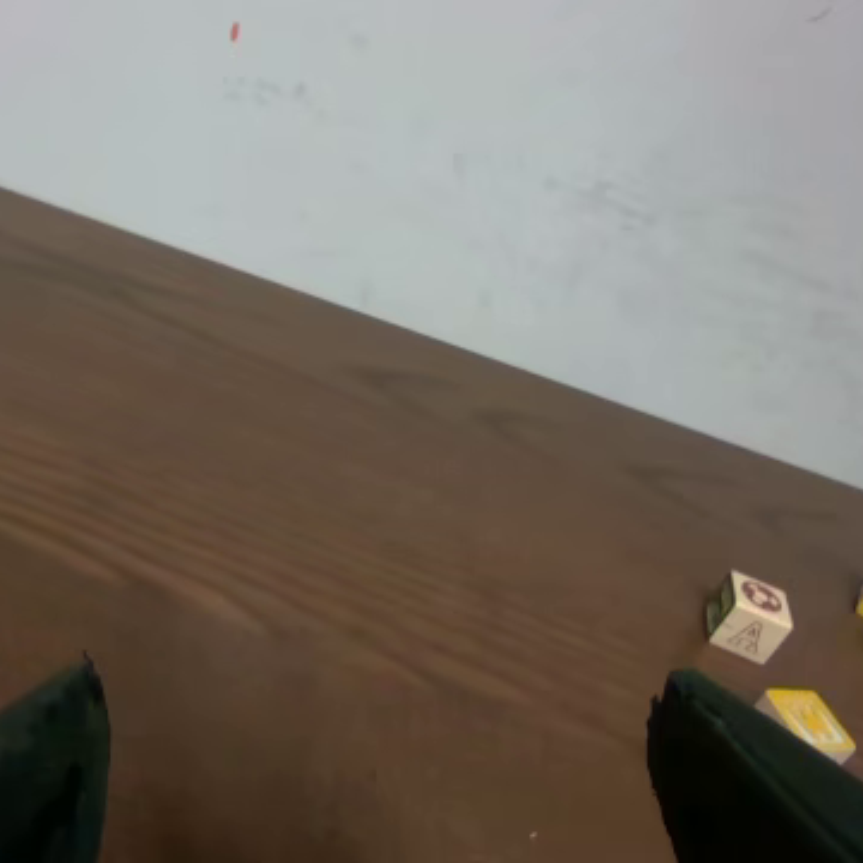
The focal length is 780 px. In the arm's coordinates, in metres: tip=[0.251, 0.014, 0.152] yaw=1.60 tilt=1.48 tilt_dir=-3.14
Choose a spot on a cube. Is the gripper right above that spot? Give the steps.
Cube: at (746, 610)
Where the gripper would land: below the image
Gap right in the image ≈ 0.237 m
Gap up in the image ≈ 0.223 m
Image right, in the arm's axes = (cos(yaw), sin(yaw)) = (cos(1.60), sin(1.60)) = (-0.029, 1.000)
Image up, in the arm's axes = (-sin(yaw), cos(yaw)) = (-1.000, -0.029)
Move = gap right × image right + gap up × image up = 0.237 × (-0.029, 1.000) + 0.223 × (-1.000, -0.029) = (-0.230, 0.231) m
Goal = tip + move = (0.251, 0.014) + (-0.230, 0.231) = (0.021, 0.245) m
Distance to move = √((-0.230)² + 0.231²) = 0.326 m
Lined up (within 0.02 m)? 0.326 ≥ 0.02, so no
